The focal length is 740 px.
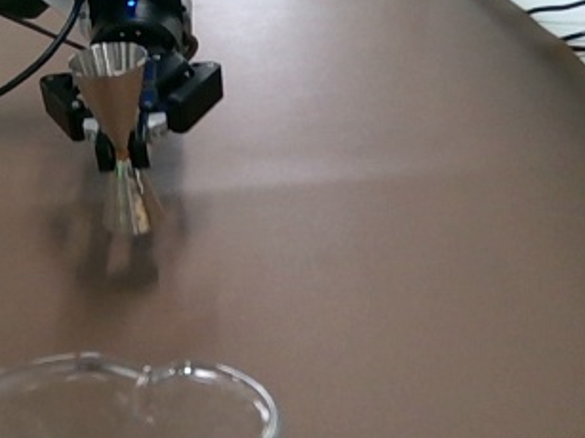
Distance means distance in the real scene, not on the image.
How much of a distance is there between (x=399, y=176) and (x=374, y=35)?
31.1 cm

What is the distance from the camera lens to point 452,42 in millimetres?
837

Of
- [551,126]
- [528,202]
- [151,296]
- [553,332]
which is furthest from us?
[551,126]

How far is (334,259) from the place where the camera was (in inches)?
20.63

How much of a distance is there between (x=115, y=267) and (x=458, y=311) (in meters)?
0.233

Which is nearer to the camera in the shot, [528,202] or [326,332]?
[326,332]

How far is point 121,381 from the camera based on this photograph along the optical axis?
0.668 feet

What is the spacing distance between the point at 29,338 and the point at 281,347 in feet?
0.533

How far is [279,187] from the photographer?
23.71 inches

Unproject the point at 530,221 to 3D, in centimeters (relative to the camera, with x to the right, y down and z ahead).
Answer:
(16.7, 0.1, 55.4)

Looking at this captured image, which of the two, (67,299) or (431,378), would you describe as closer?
(431,378)

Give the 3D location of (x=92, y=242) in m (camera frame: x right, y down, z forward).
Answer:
(-0.153, 0.018, 0.549)

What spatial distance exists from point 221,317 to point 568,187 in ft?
0.948

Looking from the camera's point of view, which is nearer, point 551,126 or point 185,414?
point 185,414

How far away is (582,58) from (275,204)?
1.325 feet

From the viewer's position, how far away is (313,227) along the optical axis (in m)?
0.555

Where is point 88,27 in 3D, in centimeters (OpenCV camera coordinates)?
(-14.8, -14.0, 51.8)

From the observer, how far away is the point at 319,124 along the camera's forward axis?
2.269 feet

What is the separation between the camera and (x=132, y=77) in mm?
438

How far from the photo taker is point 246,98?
747 millimetres

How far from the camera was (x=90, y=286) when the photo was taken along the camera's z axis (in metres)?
0.505

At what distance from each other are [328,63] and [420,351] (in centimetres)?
43.5

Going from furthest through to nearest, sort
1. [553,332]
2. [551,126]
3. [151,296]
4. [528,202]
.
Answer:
[551,126]
[528,202]
[151,296]
[553,332]
